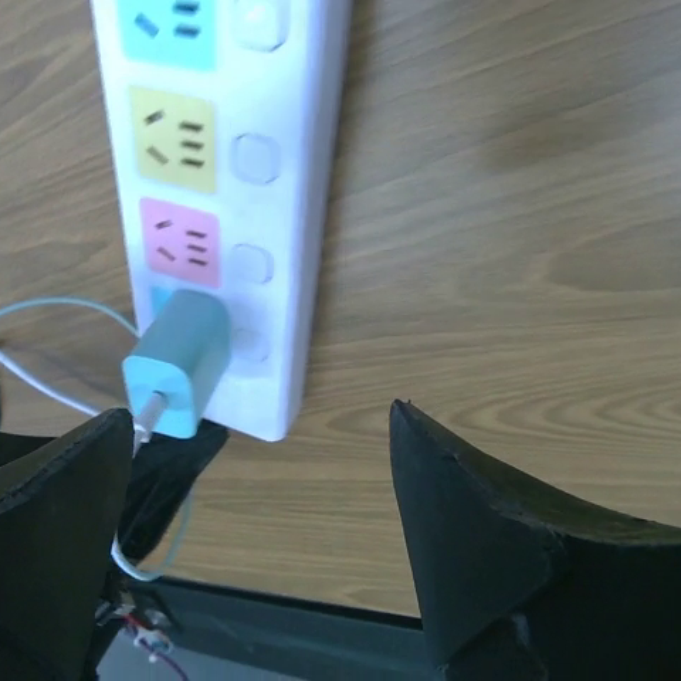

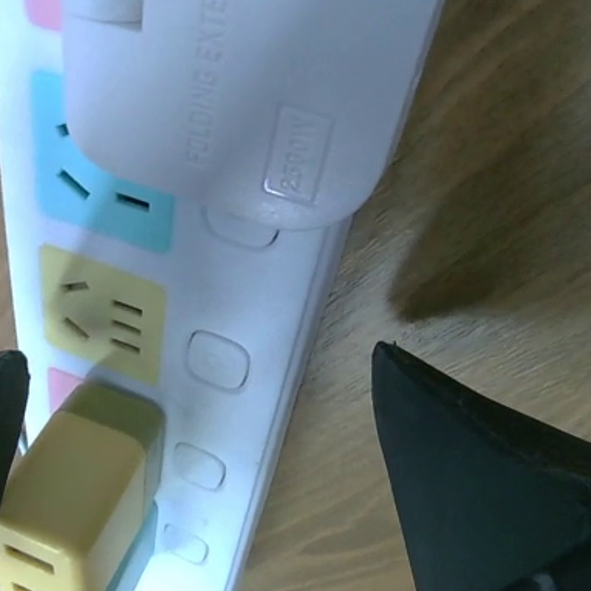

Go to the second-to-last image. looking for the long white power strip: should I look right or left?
left
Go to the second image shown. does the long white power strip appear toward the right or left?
left
